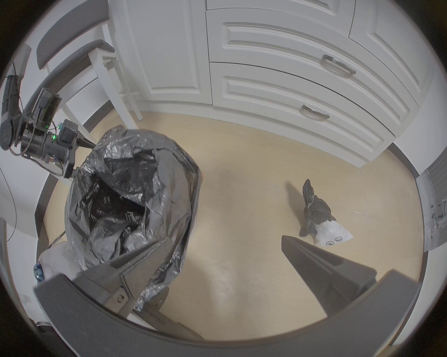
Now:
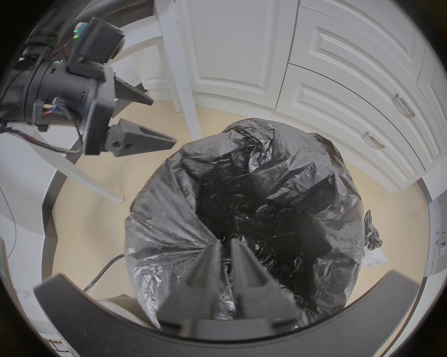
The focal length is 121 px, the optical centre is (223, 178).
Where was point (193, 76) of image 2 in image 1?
[147, 88]
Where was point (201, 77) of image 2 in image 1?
[152, 88]
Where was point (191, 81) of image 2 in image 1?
[146, 92]
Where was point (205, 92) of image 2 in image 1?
[158, 100]
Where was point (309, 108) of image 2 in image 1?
[239, 97]
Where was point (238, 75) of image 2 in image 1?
[177, 82]
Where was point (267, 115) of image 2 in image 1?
[209, 111]
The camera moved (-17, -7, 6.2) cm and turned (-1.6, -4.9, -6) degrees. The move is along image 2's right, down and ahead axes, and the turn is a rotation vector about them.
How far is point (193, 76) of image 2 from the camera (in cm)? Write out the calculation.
In image 1: (147, 88)
Lens distortion: too large to triangulate
Depth by eye ≈ 42.0 cm
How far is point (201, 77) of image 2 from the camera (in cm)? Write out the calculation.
In image 1: (152, 88)
Lens distortion: too large to triangulate
Depth by eye ≈ 41.1 cm
